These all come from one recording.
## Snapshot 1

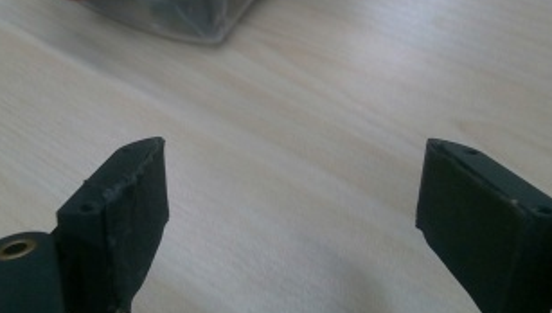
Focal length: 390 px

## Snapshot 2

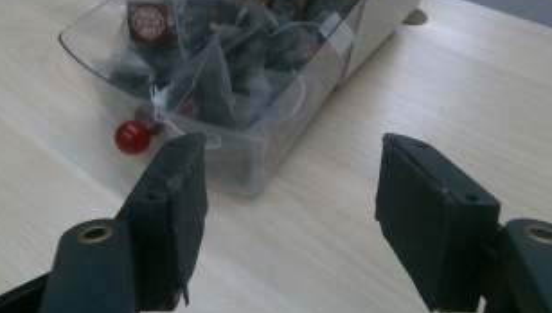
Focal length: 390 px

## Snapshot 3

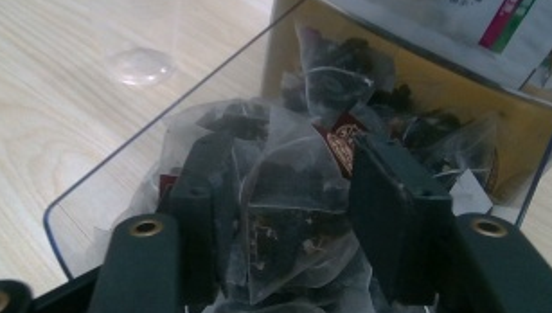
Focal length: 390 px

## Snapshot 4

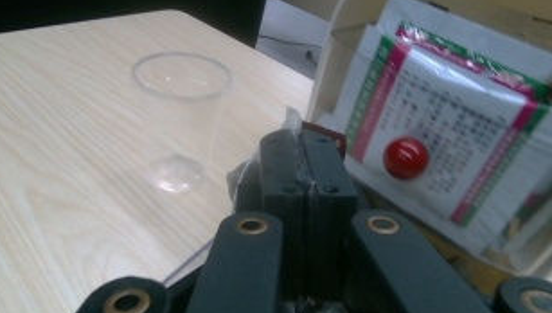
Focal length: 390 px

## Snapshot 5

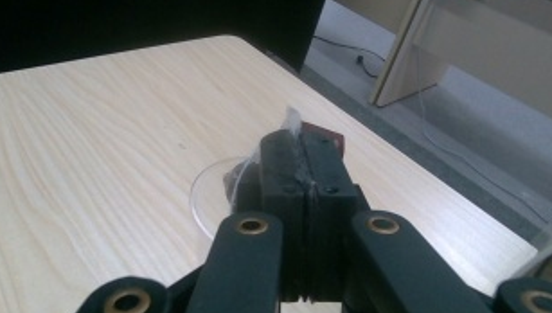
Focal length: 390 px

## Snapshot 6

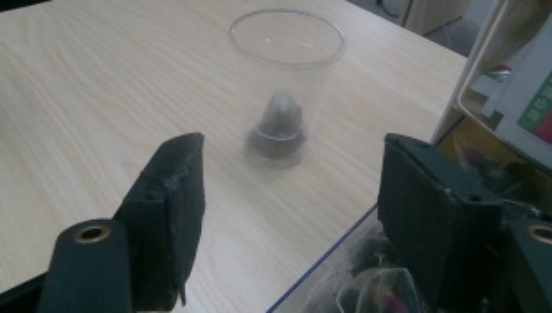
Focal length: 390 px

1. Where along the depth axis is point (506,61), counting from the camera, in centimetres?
Roughly 15.3cm
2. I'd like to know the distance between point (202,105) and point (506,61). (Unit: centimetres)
Roughly 23.0cm
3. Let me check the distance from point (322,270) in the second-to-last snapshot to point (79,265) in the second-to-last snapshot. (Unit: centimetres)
Roughly 23.2cm
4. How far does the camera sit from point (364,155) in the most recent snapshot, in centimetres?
Roughly 30.4cm
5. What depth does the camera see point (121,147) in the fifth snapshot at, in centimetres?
Roughly 35.0cm
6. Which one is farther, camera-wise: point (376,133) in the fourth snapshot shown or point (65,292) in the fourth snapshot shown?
Point (65,292) in the fourth snapshot shown
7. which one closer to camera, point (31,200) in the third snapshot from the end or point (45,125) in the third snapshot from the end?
Point (31,200) in the third snapshot from the end
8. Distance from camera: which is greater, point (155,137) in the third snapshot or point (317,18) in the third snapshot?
Point (317,18) in the third snapshot
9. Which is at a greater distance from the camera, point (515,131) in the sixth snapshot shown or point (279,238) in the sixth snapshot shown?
Point (279,238) in the sixth snapshot shown
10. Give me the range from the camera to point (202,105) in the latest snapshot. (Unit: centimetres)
Roughly 32.6cm
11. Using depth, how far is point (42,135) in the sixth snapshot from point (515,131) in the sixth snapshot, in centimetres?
Roughly 29.7cm
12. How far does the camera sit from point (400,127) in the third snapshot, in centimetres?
Roughly 18.1cm
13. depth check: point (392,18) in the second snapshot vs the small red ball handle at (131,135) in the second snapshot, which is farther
Point (392,18) in the second snapshot
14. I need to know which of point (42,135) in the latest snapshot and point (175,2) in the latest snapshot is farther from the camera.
Point (175,2) in the latest snapshot
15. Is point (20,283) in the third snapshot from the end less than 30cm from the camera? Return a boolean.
True
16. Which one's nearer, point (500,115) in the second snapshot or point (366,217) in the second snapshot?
Point (366,217) in the second snapshot
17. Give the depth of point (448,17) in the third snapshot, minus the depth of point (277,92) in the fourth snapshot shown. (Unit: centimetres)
-35.3cm
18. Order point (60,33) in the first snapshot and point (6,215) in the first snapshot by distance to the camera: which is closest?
Point (6,215) in the first snapshot
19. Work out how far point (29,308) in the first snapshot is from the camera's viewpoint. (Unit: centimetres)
Roughly 4.9cm
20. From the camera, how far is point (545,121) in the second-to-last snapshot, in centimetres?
Roughly 201.8cm
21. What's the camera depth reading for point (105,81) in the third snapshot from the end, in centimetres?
Roughly 41.6cm
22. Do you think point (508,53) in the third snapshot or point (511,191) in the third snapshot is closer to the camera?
Point (508,53) in the third snapshot
